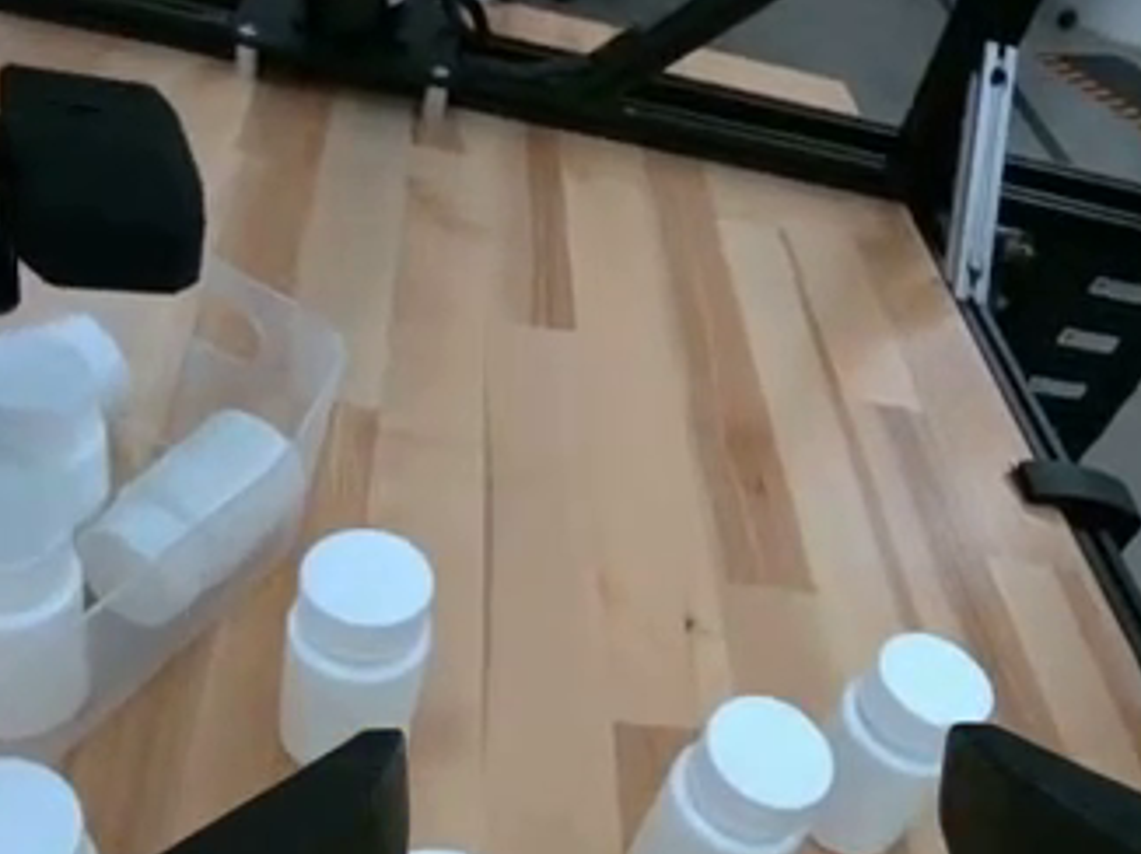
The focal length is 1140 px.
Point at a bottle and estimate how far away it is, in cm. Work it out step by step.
Position in the image: (754, 775)
Opposite edges: (661, 785), (796, 852)
Size in pixels = √((796 - 661)² + (852 - 785)²) = 151 px
True size ≈ 3.9 cm
Distance = focal length × true size / size in pixels = 1140 × 3.9 / 151 = 29.4 cm
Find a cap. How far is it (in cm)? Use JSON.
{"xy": [922, 687], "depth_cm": 32.6}
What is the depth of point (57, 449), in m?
0.323
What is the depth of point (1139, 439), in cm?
238.0
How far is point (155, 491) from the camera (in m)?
0.345
